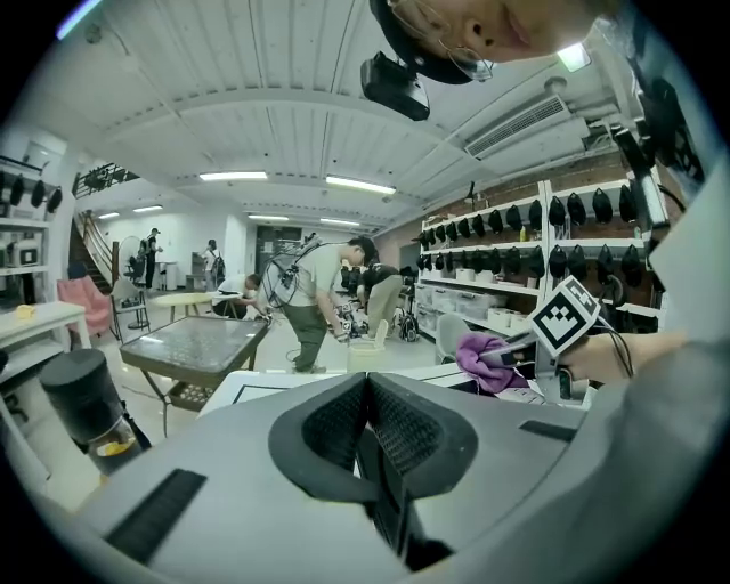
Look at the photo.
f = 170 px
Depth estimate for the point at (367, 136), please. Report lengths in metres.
2.02 m.
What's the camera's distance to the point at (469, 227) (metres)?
Maybe 2.02 m.
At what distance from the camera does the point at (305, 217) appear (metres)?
About 4.59 m from the camera.
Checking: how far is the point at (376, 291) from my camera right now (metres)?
Estimated at 2.44 m.
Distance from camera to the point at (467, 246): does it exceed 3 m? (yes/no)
no
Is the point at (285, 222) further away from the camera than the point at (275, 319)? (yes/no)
yes
